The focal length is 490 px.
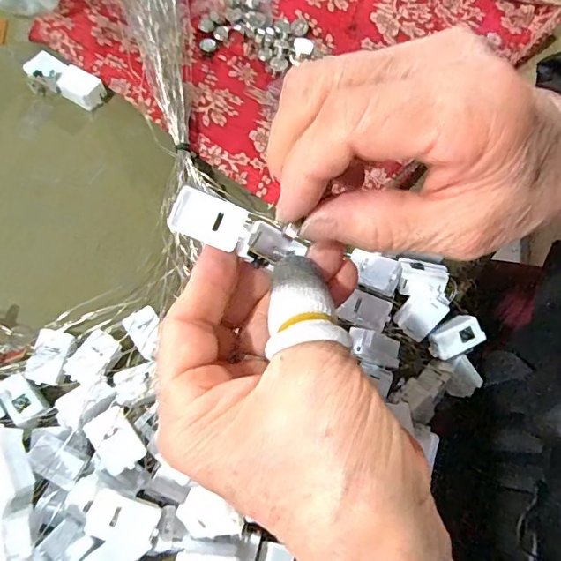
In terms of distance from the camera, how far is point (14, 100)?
1.035 feet

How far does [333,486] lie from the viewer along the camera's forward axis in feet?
0.458

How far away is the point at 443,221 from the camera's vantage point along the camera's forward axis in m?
0.166

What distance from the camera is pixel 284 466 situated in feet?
0.479

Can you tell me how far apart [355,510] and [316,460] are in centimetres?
1.7

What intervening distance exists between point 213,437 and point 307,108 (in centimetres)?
10.8

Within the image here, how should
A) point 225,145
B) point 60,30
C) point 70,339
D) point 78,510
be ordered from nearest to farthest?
point 78,510 < point 70,339 < point 225,145 < point 60,30

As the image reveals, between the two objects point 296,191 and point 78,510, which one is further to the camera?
point 78,510

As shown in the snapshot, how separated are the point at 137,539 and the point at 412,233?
16.4cm

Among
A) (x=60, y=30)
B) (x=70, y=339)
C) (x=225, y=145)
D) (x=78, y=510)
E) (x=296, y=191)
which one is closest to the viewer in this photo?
(x=296, y=191)

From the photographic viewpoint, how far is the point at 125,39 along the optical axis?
0.318 m

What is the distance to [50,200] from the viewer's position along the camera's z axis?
0.293m

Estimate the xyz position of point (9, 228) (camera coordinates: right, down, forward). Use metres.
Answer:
(-0.159, -0.030, 0.289)

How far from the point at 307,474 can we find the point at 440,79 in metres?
0.121

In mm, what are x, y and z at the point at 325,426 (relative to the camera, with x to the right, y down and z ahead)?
(13, 43, 145)

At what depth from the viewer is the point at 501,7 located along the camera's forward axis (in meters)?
0.323

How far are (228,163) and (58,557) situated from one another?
214mm

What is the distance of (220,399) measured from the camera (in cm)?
15.8

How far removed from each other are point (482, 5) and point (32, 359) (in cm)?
34.8

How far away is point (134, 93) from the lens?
1.015ft

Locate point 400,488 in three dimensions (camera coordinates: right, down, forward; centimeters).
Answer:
(3.5, 6.0, 14.3)

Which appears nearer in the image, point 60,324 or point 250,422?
point 250,422

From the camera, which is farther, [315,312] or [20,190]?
[20,190]
